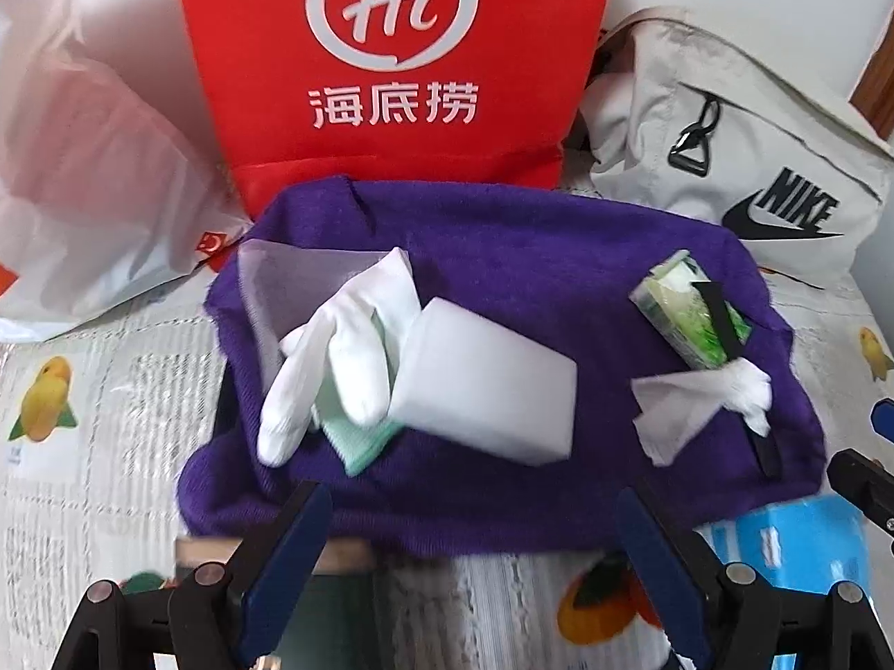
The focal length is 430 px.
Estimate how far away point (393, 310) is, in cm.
19.5
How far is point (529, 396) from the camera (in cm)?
18.7
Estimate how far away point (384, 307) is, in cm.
19.3
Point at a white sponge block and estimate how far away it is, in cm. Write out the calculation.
Position in the image: (475, 384)
Edge pixels: (471, 447), (509, 330)
Apparent span = sqrt((509 - 471)^2 + (447 - 330)^2) = 123 px
Real span ≈ 5.5 cm
Distance from the camera = focal length * real span / apparent span = 430 * 5.5 / 123 = 19.2 cm
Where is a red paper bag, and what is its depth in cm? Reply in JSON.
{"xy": [371, 34], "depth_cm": 16.1}
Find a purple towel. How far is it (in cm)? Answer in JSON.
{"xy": [549, 265], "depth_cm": 27.1}
